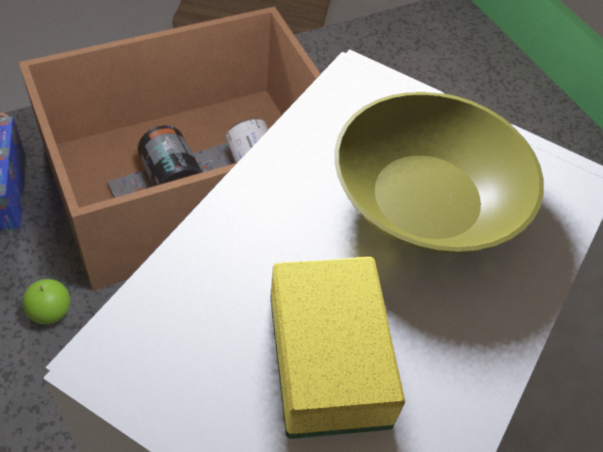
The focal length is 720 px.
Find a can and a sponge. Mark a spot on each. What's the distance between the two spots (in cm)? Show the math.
Can: pixel (167, 155), depth ≈ 104.2 cm
Sponge: pixel (334, 348), depth ≈ 36.5 cm
Offset in the image plane ≈ 26.7 cm
Depth offset = 104.2 - 36.5 = 67.7 cm
Distance = √(offset in the image plane² + depth offset²) = √(26.7² + 67.7²) = 72.8 cm
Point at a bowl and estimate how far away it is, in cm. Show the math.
Location: (438, 172)
Edge pixels: (334, 147), (542, 198)
Apparent span = √((542 - 334)² + (198 - 147)²) = 214 px
Actual span ≈ 13.0 cm
Distance from the camera = focal length × actual span / apparent span = 720 × 13.0 / 214 = 43.7 cm
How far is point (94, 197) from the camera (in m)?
1.103
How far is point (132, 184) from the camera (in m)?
1.110
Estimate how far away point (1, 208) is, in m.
1.006
